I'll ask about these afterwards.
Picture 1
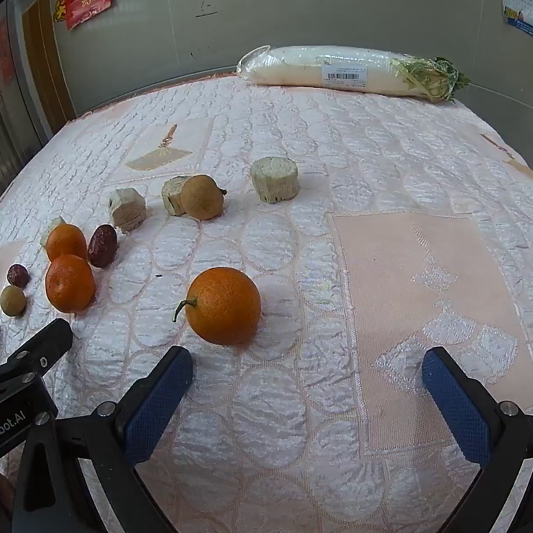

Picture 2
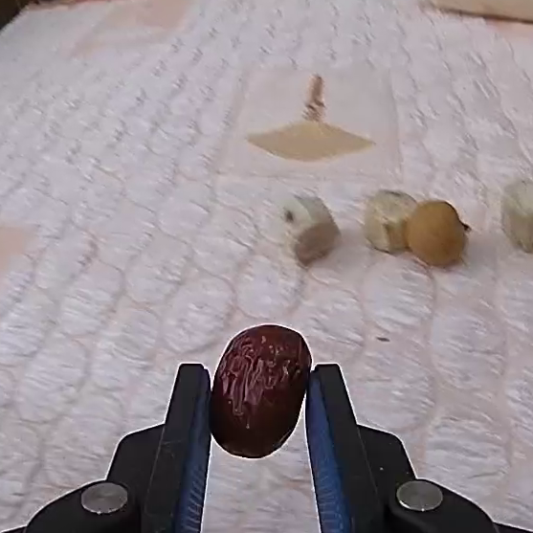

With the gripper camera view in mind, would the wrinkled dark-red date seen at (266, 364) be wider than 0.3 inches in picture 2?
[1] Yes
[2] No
[1] Yes

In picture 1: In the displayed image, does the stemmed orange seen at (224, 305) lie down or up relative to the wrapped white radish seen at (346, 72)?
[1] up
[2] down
[2] down

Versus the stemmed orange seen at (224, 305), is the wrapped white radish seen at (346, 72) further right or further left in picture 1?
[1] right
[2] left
[1] right

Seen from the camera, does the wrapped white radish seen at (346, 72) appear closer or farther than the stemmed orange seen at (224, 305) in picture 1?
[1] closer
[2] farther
[2] farther

